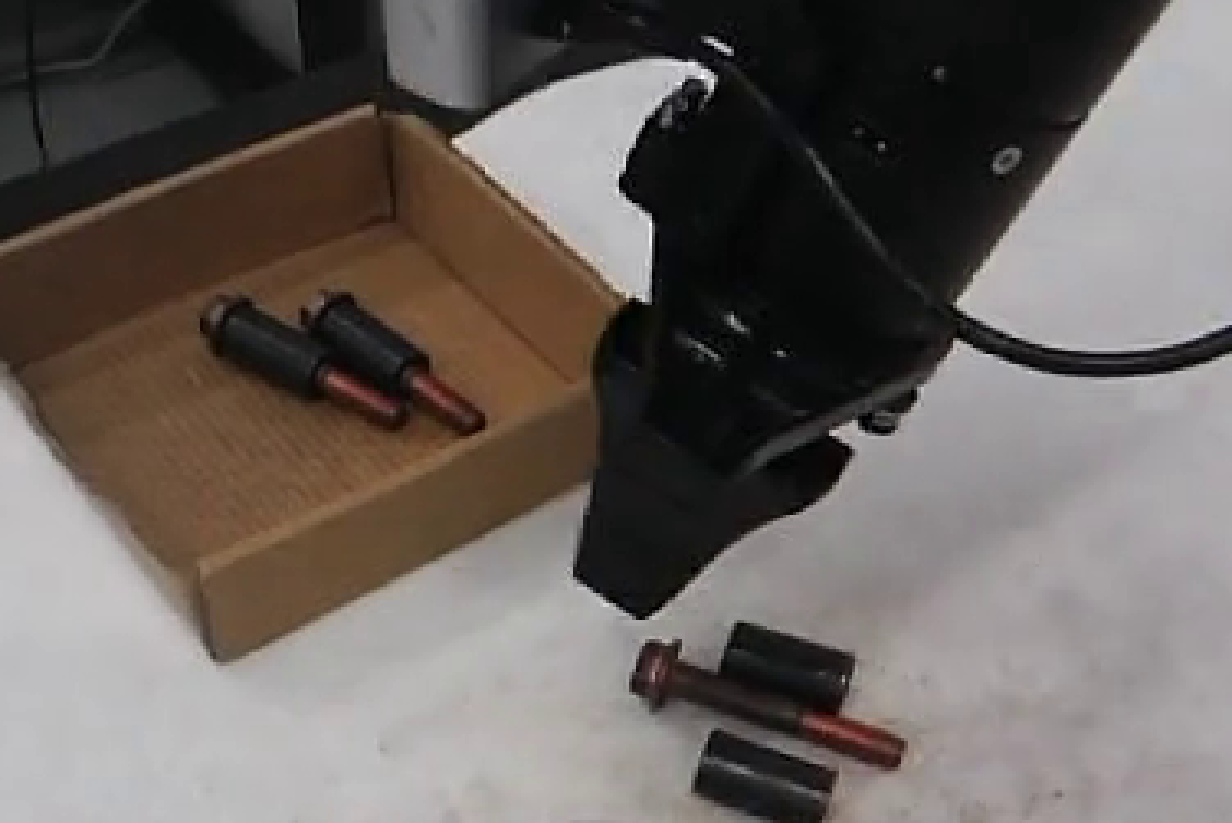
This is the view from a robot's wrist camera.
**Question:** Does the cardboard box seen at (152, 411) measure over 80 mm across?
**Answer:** Yep

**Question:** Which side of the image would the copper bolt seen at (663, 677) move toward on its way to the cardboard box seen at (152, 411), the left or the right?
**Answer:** Left

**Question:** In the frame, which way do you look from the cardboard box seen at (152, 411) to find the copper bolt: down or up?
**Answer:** Down

